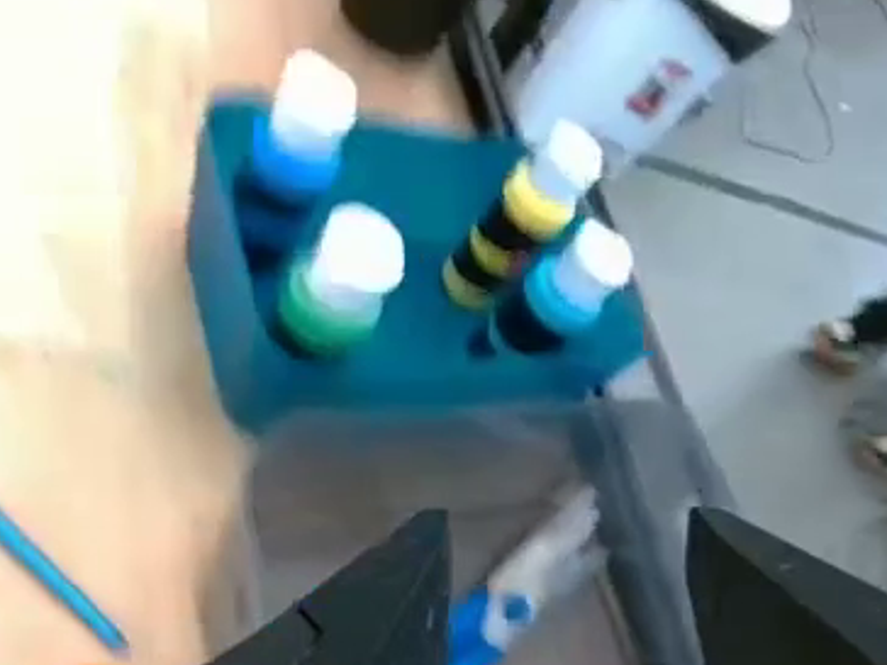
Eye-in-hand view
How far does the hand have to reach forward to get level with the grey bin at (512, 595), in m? Approximately 0.181 metres.
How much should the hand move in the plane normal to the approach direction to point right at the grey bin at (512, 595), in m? 0.002 metres to the left, then 0.132 metres down.
